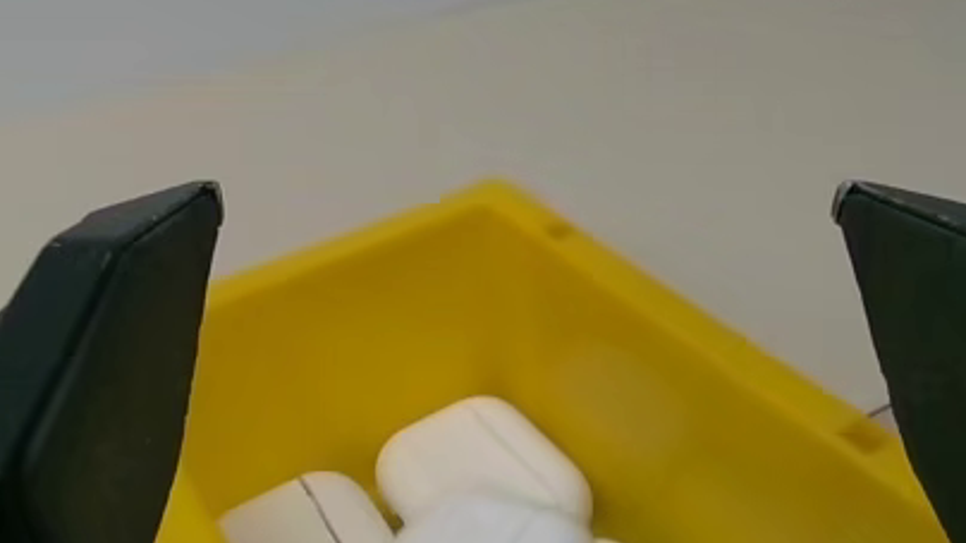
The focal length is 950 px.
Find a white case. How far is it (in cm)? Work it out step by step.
Pixel: (474, 441)
Opposite edges: (378, 459), (567, 459)
Apparent size = 567 - 378 = 189 px
Actual size ≈ 4.9 cm
Depth = focal length · actual size / apparent size = 950 · 4.9 / 189 = 24.6 cm
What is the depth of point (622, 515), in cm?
23.6
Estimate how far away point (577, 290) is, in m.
0.233
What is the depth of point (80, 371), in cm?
6.5
